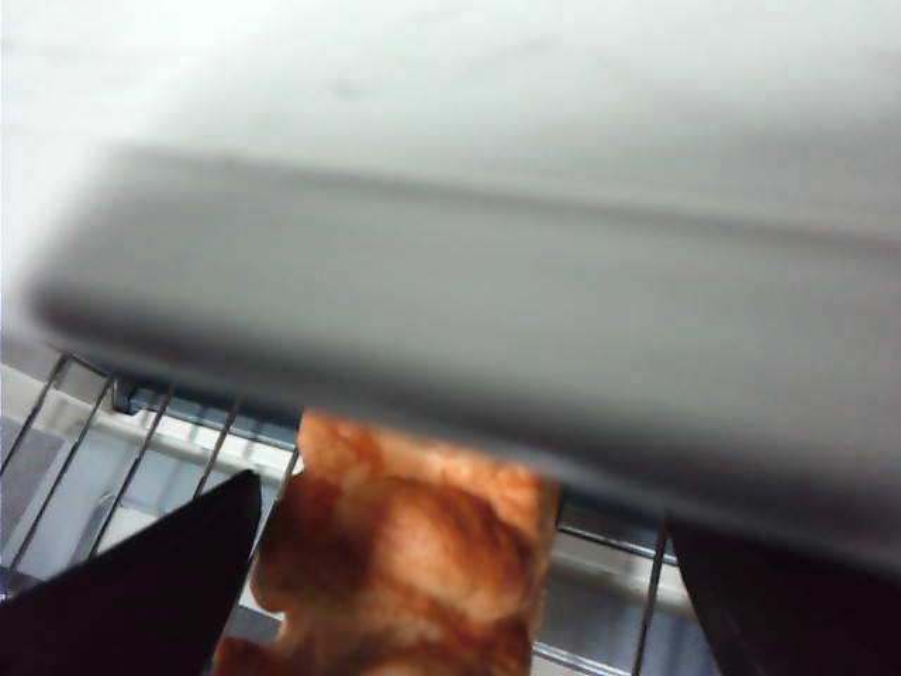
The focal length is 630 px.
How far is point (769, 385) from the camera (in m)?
0.12
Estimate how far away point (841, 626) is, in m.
0.07
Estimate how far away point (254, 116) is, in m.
0.15
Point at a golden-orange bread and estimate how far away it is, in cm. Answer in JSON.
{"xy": [404, 549], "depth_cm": 10.4}
